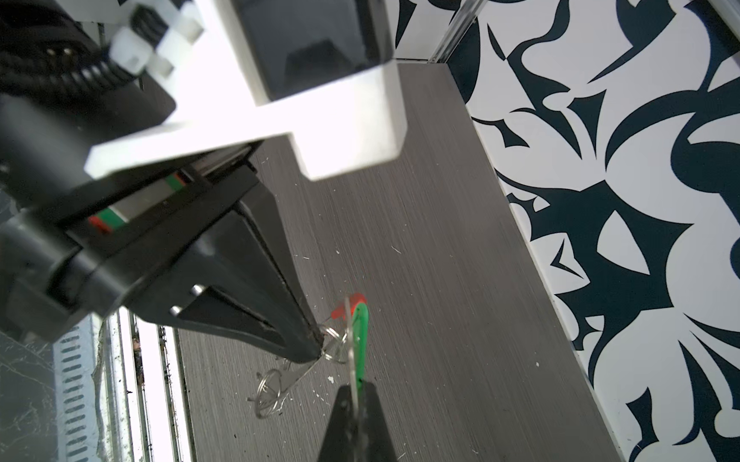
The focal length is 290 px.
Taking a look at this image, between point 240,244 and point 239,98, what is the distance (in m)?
0.053

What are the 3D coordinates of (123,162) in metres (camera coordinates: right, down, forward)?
(-0.070, -0.018, 0.078)

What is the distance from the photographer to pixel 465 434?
1.603 feet

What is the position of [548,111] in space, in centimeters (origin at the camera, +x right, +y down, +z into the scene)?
(37.8, -23.8, 63.4)

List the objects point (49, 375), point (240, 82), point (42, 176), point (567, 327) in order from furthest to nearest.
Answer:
point (567, 327)
point (49, 375)
point (42, 176)
point (240, 82)

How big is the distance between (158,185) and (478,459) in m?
0.597

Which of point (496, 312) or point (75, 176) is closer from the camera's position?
point (75, 176)

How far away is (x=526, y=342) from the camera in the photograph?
23.54 inches

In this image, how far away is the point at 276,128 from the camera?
0.069 meters

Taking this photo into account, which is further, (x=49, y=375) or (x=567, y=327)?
(x=567, y=327)

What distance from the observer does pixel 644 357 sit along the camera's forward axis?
1.833ft

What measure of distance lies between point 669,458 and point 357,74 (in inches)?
33.33

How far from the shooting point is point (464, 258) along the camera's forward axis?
61.1 cm

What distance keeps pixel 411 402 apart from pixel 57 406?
1.535 ft

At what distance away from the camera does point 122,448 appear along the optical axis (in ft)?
1.070

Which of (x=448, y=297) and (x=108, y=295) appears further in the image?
(x=448, y=297)

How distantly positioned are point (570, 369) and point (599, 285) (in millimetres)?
175

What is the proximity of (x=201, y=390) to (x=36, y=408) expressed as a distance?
0.562ft

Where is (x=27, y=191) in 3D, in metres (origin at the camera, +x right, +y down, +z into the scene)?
(-0.110, -0.012, 0.086)

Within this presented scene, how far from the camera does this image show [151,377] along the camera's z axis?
36.0 centimetres

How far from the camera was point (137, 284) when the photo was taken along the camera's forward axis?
74 millimetres

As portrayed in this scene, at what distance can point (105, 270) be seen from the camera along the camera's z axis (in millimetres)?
69

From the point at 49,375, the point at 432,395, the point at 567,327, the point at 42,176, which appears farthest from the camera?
the point at 567,327
